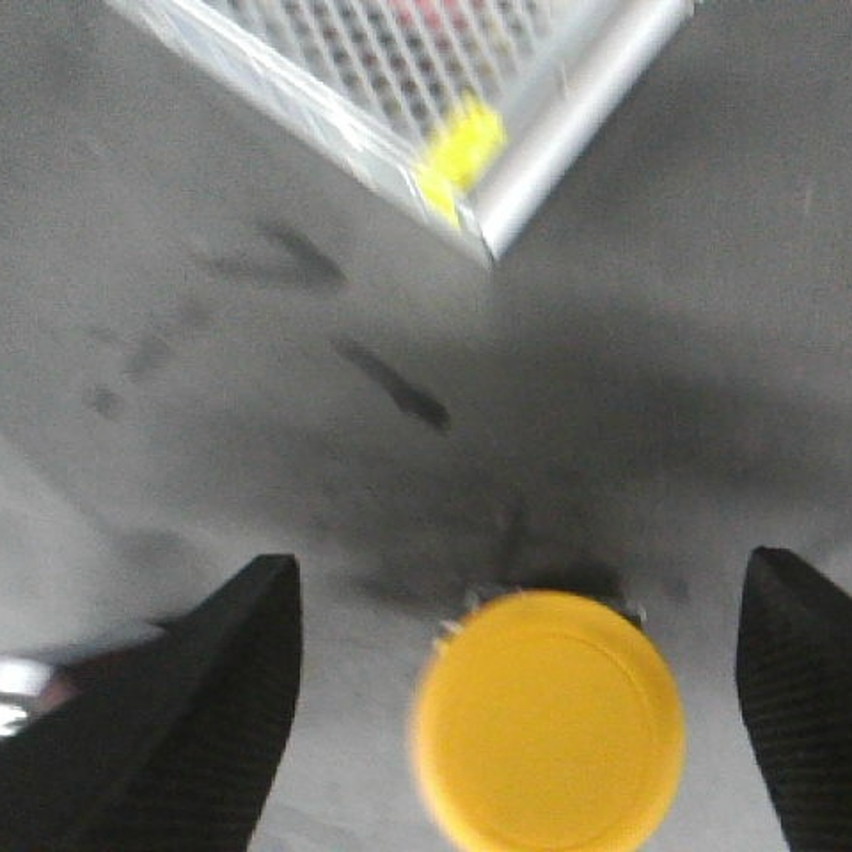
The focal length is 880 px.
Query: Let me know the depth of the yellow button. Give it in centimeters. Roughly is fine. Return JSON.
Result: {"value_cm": 12}
